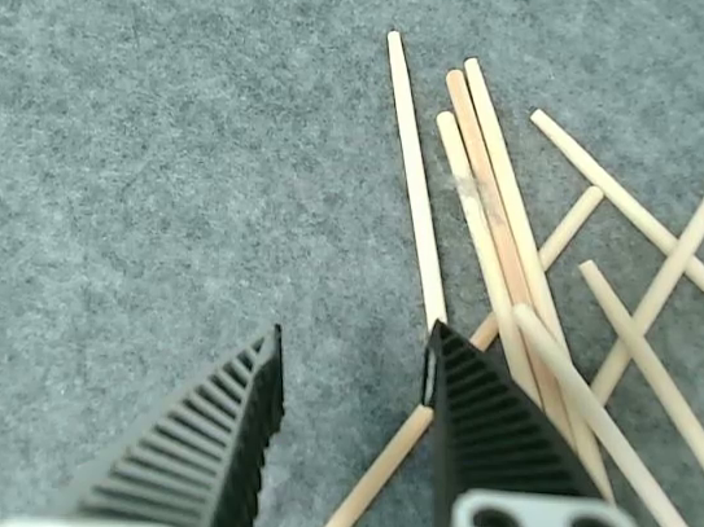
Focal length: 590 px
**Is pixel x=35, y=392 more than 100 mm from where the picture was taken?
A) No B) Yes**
B

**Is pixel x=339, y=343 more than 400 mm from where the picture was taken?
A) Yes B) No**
B

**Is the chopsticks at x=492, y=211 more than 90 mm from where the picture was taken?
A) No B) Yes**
B

